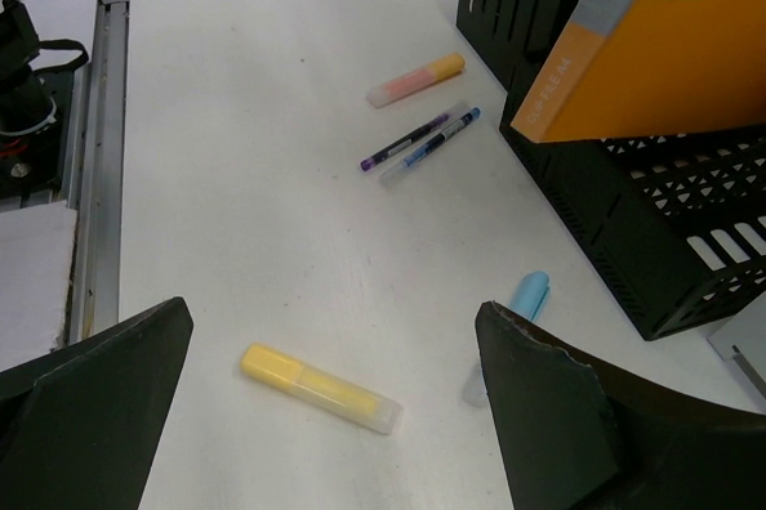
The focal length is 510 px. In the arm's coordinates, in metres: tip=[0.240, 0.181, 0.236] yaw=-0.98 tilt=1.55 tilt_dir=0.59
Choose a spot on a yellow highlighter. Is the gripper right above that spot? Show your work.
Yellow highlighter: at (266, 365)
Where the gripper would land: (348, 491)
Error right in the picture: about -0.060 m
Error up in the picture: about 0.080 m
Picture right, in the arm's axes = (cos(yaw), sin(yaw)) = (cos(-0.98), sin(-0.98)) = (0.557, -0.830)
Picture up, in the arm's axes = (-sin(yaw), cos(yaw)) = (0.830, 0.557)
Move = error right * picture right + error up * picture up = -0.060 * (0.557, -0.830) + 0.080 * (0.830, 0.557) = (0.033, 0.094) m
New position = tip + move = (0.240, 0.181) + (0.033, 0.094) = (0.273, 0.275) m
Distance to move = sqrt(0.033^2 + 0.094^2) = 0.100 m
Lined up (within 0.02 m)? 0.100 >= 0.02, so no
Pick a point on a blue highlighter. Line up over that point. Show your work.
Blue highlighter: at (529, 300)
Where the gripper would land: (348, 491)
Error right in the picture: about 0.134 m
Error up in the picture: about 0.130 m
Picture right, in the arm's axes = (cos(yaw), sin(yaw)) = (cos(-0.98), sin(-0.98)) = (0.557, -0.830)
Picture up, in the arm's axes = (-sin(yaw), cos(yaw)) = (0.830, 0.557)
Move = error right * picture right + error up * picture up = 0.134 * (0.557, -0.830) + 0.130 * (0.830, 0.557) = (0.183, -0.039) m
New position = tip + move = (0.240, 0.181) + (0.183, -0.039) = (0.423, 0.142) m
Distance to move = sqrt(0.183^2 + (-0.039)^2) = 0.187 m
Lined up before moving (within 0.02 m)? 0.187 >= 0.02, so no
